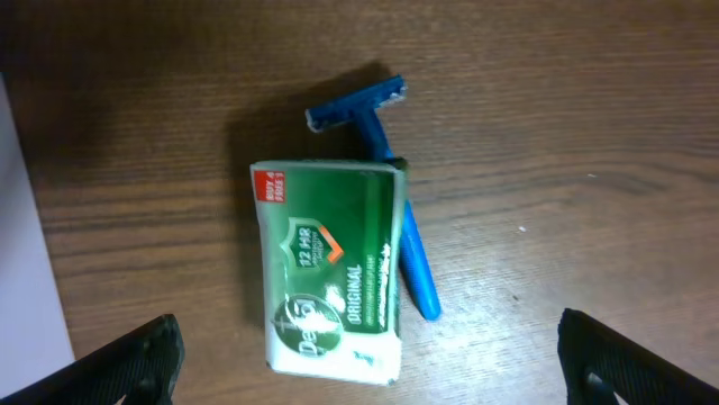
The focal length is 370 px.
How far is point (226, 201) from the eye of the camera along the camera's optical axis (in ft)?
0.51

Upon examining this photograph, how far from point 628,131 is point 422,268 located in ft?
0.43

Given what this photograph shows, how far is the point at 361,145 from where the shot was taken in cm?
16.3

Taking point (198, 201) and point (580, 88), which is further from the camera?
point (580, 88)

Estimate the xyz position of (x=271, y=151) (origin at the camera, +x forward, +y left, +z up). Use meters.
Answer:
(0.156, 0.036, 0.021)

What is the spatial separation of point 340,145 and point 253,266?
2.63 inches

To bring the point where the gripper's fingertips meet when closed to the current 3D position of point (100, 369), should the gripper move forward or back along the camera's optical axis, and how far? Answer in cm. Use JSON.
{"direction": "back", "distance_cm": 2.8}

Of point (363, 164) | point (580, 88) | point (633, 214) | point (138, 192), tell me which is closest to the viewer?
point (363, 164)

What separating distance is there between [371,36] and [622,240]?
17.7 centimetres

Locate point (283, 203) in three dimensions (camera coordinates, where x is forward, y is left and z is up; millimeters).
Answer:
(131, 26, -1)

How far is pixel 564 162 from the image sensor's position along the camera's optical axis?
186 mm

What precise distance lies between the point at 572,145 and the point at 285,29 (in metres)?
0.15

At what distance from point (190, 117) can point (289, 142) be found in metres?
0.04

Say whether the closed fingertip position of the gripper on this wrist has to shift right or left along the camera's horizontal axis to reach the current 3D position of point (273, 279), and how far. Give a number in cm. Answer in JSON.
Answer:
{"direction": "left", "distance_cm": 3.1}

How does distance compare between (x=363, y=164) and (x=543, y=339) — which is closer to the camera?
(x=363, y=164)

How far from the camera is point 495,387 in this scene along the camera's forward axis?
0.673ft

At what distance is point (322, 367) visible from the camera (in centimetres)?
14.4

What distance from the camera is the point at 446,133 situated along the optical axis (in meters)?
0.17

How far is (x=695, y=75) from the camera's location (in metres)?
0.19

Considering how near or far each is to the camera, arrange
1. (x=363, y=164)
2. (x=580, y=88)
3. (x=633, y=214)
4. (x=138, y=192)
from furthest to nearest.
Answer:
(x=633, y=214)
(x=580, y=88)
(x=138, y=192)
(x=363, y=164)

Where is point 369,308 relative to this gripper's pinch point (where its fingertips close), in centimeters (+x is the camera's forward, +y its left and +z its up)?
(4.0, -0.5, -0.5)

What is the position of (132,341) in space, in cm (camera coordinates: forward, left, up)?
(7.6, 4.7, -3.0)

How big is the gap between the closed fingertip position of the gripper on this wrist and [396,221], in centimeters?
4.6

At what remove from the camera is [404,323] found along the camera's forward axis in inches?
7.31

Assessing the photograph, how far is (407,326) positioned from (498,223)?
0.230ft

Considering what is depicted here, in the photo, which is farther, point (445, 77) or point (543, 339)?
point (543, 339)

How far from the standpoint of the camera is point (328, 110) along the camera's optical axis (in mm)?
150
